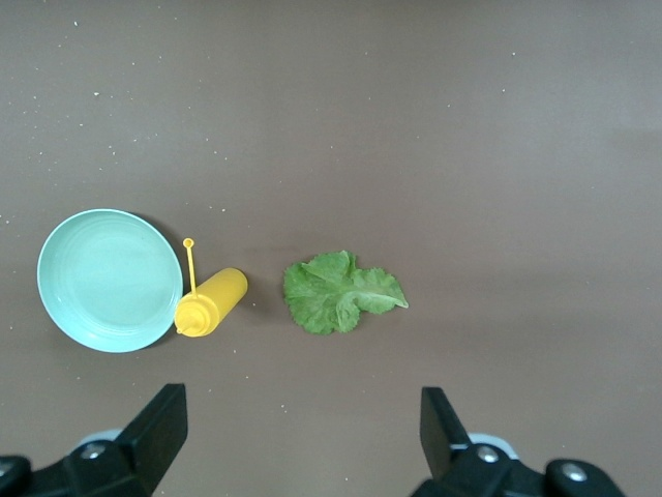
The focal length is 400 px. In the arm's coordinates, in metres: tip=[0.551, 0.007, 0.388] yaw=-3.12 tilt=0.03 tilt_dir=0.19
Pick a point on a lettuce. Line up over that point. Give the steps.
Lettuce: pixel (339, 294)
Where the gripper would land: (330, 261)
Error right in the picture ~ 0.012 m
Error up in the picture ~ -0.047 m
Picture right, in the arm's axes = (cos(yaw), sin(yaw)) = (cos(-3.12), sin(-3.12)) = (-1.000, -0.022)
Picture up, in the arm's axes = (-sin(yaw), cos(yaw)) = (0.022, -1.000)
Move = error right * picture right + error up * picture up = 0.012 * (-1.000, -0.022) + (-0.047) * (0.022, -1.000) = (-0.013, 0.047) m
Goal = tip + move = (0.551, 0.007) + (-0.013, 0.047) = (0.538, 0.054) m
Length of the move = sqrt((-0.013)**2 + 0.047**2) = 0.049 m
Lined up before the move (within 0.02 m)? 0.049 >= 0.02, so no
